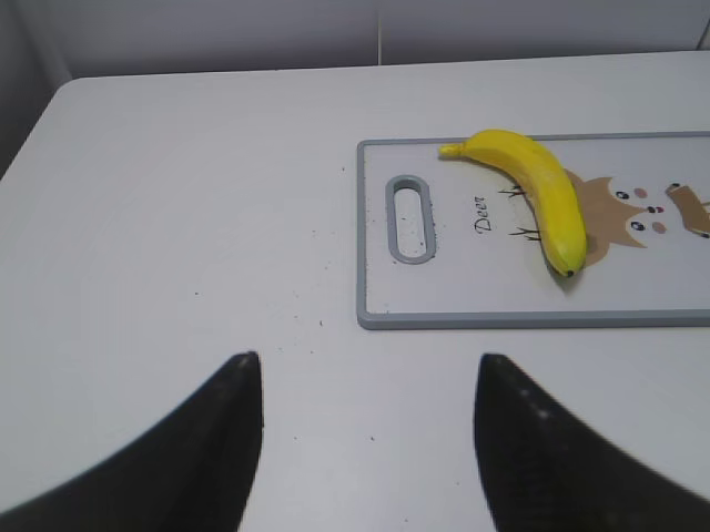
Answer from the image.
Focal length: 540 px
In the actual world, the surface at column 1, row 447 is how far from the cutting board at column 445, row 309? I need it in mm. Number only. 318
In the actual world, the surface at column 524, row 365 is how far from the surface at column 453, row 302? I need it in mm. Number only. 69
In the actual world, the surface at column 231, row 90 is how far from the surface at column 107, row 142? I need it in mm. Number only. 152
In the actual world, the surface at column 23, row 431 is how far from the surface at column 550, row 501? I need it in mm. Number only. 392
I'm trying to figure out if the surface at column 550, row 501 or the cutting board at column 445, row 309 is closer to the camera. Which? surface at column 550, row 501
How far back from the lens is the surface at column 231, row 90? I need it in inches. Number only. 25.4
